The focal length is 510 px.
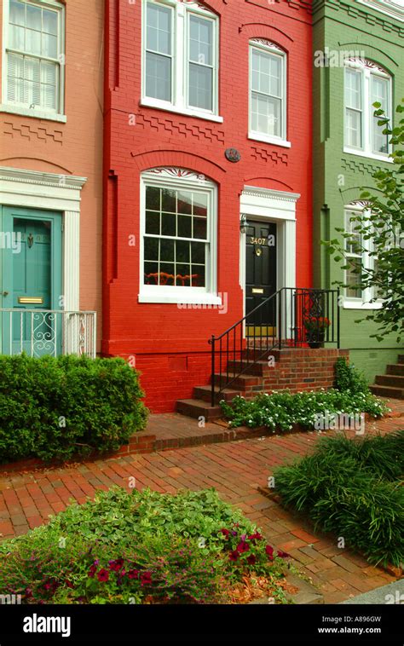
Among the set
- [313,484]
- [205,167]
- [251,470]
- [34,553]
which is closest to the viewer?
[34,553]

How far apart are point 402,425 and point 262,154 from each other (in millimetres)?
5520

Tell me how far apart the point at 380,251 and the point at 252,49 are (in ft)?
22.2

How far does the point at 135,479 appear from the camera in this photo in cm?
529

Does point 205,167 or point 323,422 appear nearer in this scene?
point 323,422

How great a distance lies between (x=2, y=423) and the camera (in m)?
5.32

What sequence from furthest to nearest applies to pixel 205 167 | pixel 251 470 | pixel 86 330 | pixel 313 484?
pixel 205 167, pixel 86 330, pixel 251 470, pixel 313 484

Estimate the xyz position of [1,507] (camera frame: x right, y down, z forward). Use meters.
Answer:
(-1.76, 1.62, 4.52)

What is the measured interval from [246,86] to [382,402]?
6.25 meters

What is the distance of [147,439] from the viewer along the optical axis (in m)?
6.30

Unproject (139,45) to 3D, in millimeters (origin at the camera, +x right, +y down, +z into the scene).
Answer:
(-1020, -4517, 8375)

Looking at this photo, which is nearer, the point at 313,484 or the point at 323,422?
the point at 313,484

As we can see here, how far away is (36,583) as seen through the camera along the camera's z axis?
111 inches

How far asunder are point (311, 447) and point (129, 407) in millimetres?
2370

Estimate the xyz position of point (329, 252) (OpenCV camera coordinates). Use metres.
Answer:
(1.19, -0.66, 4.79)

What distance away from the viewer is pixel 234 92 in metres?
9.47

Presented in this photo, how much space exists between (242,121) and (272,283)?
123 inches

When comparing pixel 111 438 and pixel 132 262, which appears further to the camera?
pixel 132 262

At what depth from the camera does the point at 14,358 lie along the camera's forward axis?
568 cm

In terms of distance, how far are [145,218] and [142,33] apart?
119 inches

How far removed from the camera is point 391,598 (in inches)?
126

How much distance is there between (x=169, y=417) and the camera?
798 centimetres

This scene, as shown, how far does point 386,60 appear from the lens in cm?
1149
